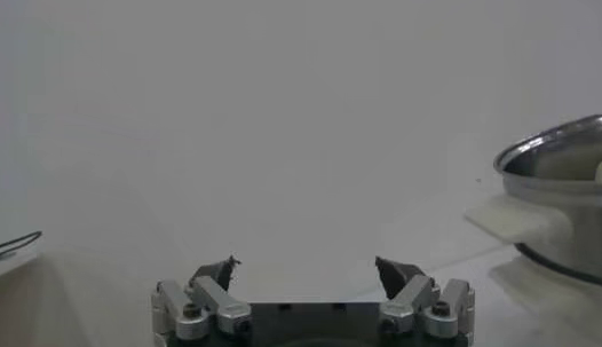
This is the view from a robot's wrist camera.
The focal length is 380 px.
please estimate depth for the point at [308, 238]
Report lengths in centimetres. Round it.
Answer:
65 centimetres.
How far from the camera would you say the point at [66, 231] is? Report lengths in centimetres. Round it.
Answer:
63 centimetres.
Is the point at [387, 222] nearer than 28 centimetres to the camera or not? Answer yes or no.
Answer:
No.
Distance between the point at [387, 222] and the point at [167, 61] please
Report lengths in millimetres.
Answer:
453 millimetres.
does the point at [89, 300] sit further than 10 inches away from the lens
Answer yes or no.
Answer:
Yes.
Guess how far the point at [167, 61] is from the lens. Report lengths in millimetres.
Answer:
595 millimetres.
